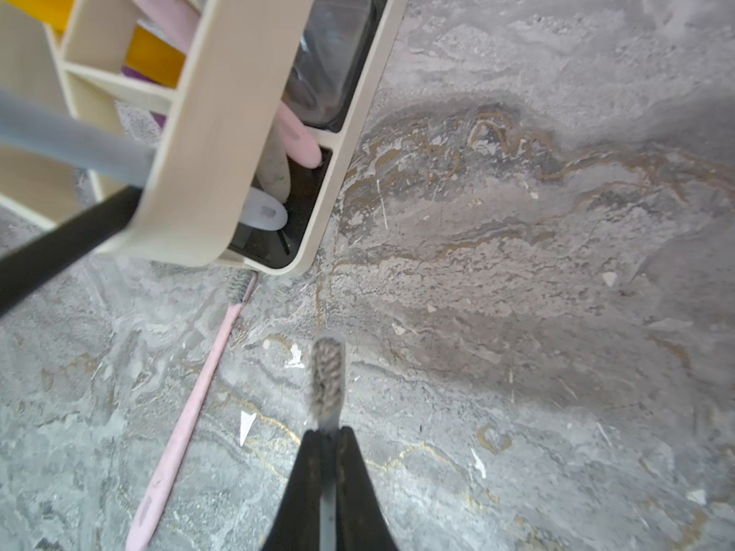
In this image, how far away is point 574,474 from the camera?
15.1 centimetres

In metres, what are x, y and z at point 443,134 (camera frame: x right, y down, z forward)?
(0.039, -0.070, 0.169)

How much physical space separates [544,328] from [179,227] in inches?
6.24

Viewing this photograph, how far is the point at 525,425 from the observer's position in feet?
0.510

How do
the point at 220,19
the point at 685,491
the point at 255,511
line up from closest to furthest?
the point at 220,19 < the point at 685,491 < the point at 255,511

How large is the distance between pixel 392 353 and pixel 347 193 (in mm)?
87

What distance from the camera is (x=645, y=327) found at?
151mm

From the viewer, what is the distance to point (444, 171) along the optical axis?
167 mm

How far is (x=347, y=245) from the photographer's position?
17.4 cm

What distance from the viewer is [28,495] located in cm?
20.3

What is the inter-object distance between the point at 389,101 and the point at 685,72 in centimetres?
12.9

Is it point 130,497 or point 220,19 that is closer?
point 220,19

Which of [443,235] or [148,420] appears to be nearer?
[443,235]

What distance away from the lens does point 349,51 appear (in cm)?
15.6

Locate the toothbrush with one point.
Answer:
(326,372)

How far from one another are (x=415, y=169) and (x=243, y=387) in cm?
15.4

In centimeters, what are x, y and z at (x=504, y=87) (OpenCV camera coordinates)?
(6.8, -8.9, 16.5)

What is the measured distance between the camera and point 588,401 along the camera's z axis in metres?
0.152
